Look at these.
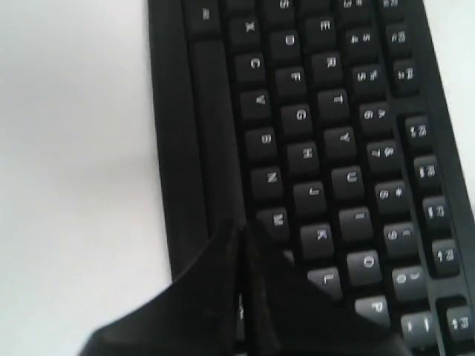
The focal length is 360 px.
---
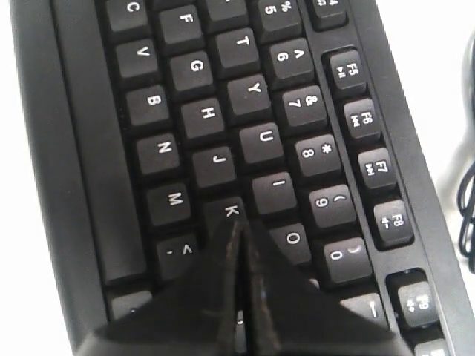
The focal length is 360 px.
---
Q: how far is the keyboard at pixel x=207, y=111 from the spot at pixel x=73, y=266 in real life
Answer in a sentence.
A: It comes to 7.4 cm.
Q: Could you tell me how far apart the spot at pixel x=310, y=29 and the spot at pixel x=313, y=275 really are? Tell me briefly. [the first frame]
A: Looks like 11.9 cm.
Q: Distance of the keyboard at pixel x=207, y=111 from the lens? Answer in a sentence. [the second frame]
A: I'd say 13.6 cm.
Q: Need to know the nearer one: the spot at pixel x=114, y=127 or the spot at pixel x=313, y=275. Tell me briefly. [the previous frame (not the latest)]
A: The spot at pixel x=313, y=275, I think.
